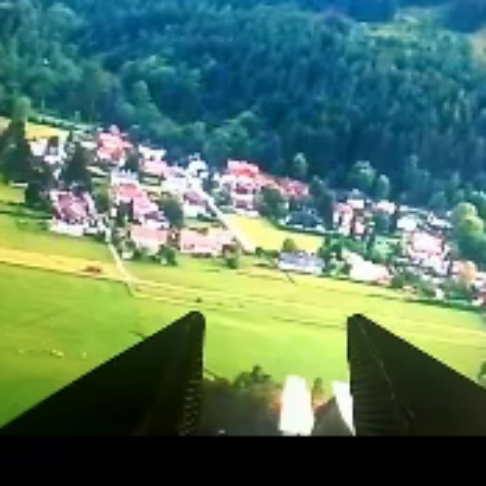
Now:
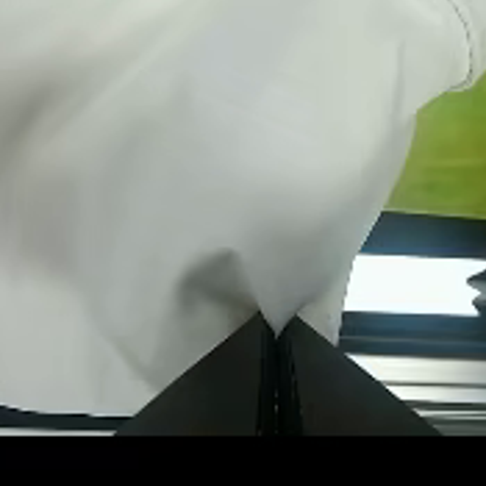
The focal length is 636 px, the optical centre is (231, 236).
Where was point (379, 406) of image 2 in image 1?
on the gripper
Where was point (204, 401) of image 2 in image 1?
on the gripper
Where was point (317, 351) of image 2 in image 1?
on the gripper
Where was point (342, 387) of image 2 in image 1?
on the gripper
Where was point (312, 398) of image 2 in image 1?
on the gripper
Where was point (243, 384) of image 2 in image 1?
on the gripper
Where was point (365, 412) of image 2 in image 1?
on the gripper
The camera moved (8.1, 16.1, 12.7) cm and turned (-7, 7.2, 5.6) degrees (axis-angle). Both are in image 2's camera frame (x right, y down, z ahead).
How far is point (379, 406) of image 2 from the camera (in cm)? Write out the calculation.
Same point in image 1: it moves with the camera, so can't triangulate
Estimated depth ≈ 11.0 cm
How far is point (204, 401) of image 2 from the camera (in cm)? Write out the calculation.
Same point in image 1: it moves with the camera, so can't triangulate
Estimated depth ≈ 11.1 cm
